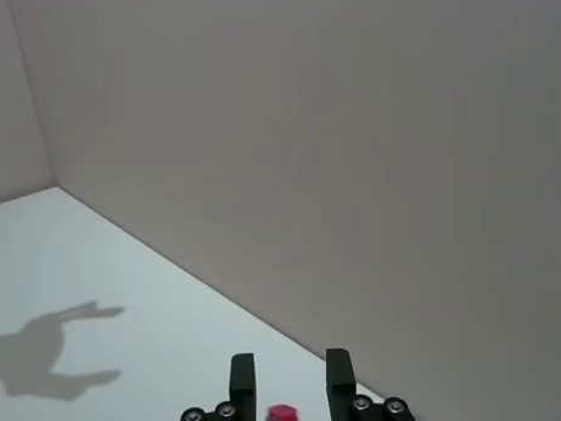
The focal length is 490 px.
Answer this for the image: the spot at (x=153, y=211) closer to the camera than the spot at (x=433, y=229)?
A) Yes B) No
B) No
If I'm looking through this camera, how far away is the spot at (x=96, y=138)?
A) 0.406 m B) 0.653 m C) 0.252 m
B) 0.653 m
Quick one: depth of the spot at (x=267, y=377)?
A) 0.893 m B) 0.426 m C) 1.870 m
B) 0.426 m
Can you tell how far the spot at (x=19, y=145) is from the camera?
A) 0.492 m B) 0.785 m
B) 0.785 m
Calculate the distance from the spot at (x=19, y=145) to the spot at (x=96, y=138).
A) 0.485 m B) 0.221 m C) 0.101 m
B) 0.221 m
